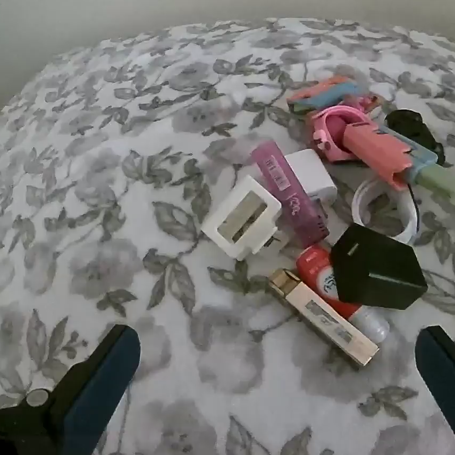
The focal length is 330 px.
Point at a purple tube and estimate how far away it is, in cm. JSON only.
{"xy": [304, 216], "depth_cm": 22.1}
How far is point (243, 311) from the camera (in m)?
0.22
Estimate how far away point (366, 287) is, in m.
0.18
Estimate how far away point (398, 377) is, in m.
0.18
